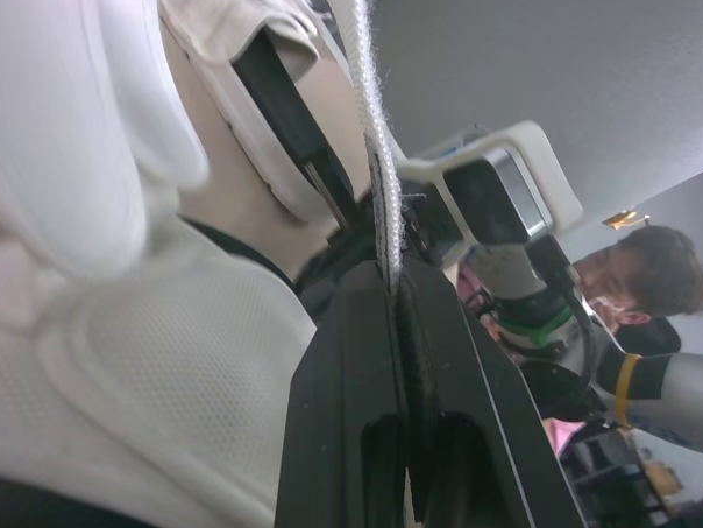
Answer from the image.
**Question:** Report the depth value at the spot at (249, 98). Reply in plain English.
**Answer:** It's roughly 295 mm from the lens.

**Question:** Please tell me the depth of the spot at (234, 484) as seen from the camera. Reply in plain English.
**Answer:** About 85 mm.

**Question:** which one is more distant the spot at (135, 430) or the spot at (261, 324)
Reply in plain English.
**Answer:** I'd go with the spot at (261, 324).

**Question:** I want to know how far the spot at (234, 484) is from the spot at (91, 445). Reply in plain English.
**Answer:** Somewhere around 26 mm.

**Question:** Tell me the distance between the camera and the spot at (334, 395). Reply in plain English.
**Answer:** The spot at (334, 395) sits about 61 mm away.

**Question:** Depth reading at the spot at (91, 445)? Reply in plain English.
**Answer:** Close to 79 mm.

